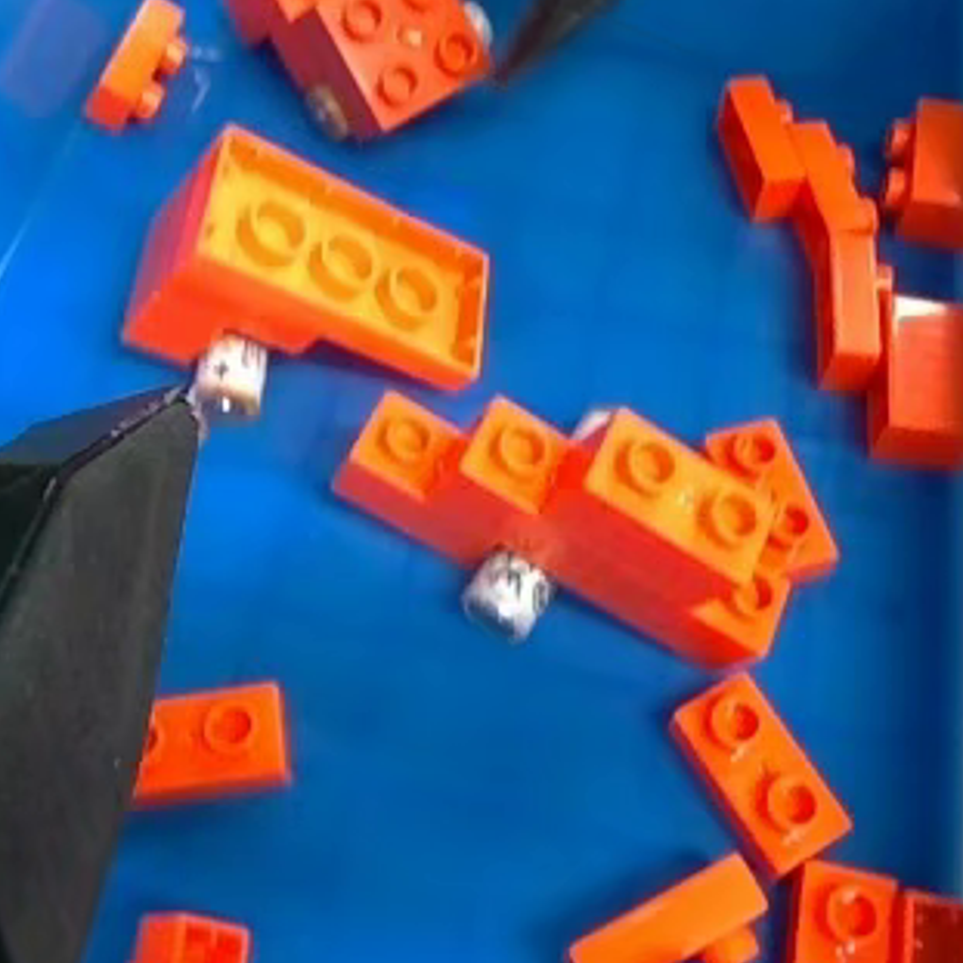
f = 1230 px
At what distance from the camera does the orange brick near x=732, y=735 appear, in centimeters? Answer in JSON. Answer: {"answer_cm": 19.8}
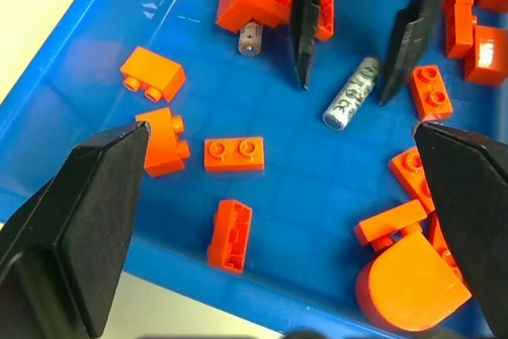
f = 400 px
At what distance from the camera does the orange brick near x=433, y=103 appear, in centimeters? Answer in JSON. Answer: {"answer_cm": 20.1}
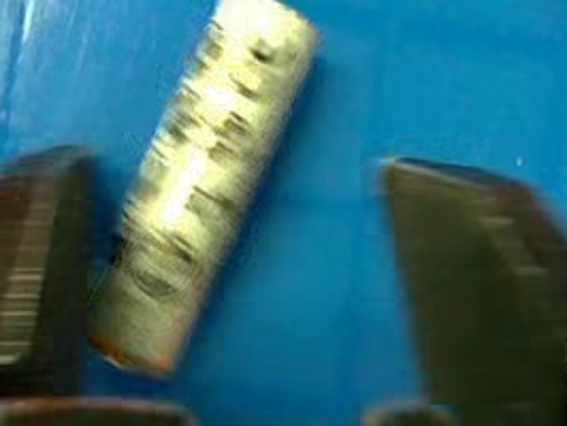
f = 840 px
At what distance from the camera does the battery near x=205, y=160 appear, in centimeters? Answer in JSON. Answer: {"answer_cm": 10.2}
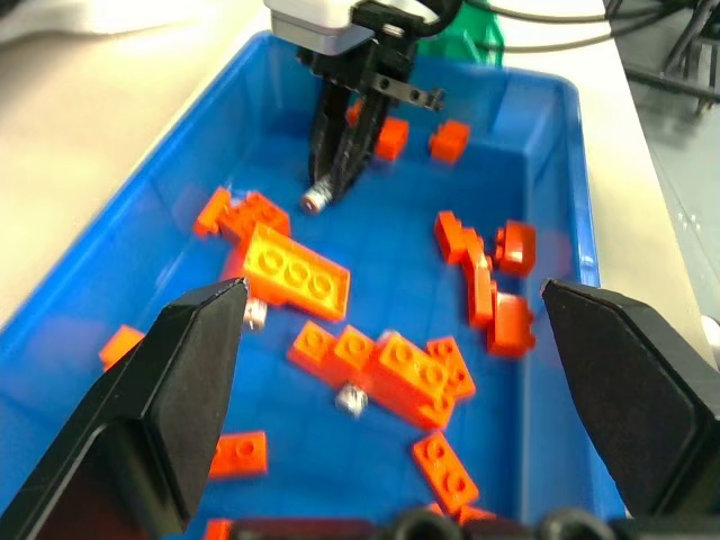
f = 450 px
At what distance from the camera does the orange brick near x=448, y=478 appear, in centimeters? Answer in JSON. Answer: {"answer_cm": 18.3}
